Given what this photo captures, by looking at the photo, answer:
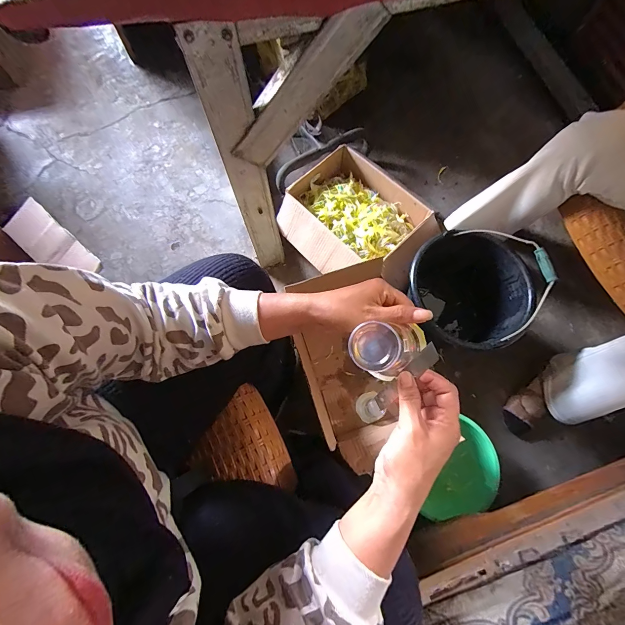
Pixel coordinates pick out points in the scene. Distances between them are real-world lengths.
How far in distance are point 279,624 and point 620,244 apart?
0.80m

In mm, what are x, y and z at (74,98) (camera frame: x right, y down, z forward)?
(-848, -763, 1120)

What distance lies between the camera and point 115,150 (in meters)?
1.05

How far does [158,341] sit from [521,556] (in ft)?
1.98

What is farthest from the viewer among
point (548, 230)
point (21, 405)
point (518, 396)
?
point (548, 230)

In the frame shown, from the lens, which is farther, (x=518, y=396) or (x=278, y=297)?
(x=518, y=396)

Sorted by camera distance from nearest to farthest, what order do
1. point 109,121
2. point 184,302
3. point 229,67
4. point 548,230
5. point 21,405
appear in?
point 21,405, point 184,302, point 229,67, point 548,230, point 109,121

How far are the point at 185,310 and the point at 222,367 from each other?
407 millimetres

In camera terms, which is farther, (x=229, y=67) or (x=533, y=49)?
(x=533, y=49)

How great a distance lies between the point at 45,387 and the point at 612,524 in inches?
29.52

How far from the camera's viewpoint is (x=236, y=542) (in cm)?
40.2

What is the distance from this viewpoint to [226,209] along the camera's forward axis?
1.01 metres

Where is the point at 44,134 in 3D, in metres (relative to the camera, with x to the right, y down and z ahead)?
(-0.917, -0.610, 1.073)

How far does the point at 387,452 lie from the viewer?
0.30m

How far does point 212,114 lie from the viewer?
0.48 m

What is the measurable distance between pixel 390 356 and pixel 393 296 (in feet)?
0.40

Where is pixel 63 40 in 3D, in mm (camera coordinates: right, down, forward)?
(-876, -959, 1107)

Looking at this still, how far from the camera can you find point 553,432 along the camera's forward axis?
74.4 cm

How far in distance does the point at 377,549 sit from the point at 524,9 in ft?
5.40

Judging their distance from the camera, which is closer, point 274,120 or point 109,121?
point 274,120

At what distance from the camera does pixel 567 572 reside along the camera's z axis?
1.453 feet

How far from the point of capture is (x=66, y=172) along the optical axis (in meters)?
1.03

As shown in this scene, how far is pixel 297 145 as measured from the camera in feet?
3.48
